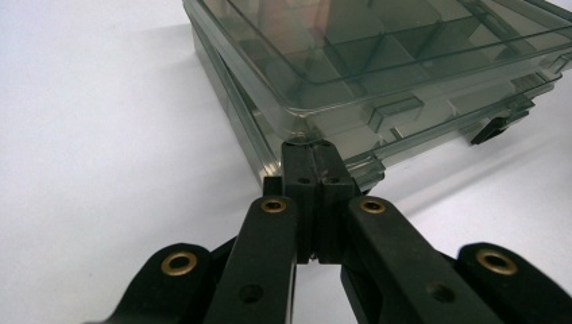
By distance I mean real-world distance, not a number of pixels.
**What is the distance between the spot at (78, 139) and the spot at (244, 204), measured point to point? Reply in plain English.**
Between the spot at (78, 139) and the spot at (244, 204), the distance is 9.3 cm.

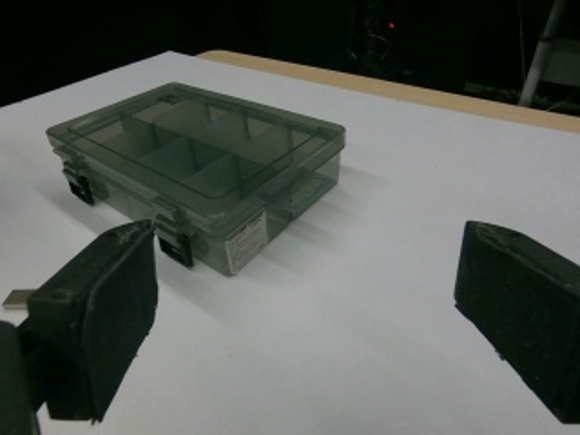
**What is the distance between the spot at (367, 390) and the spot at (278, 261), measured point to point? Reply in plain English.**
Between the spot at (367, 390) and the spot at (278, 261), the distance is 9.5 cm.

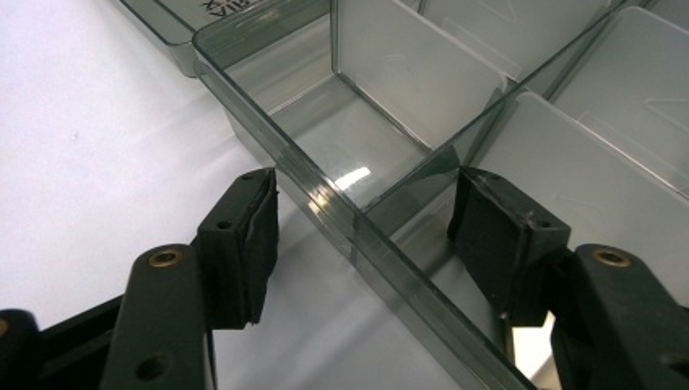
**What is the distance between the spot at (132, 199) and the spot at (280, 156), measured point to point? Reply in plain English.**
Between the spot at (132, 199) and the spot at (280, 156), the distance is 6.3 cm.

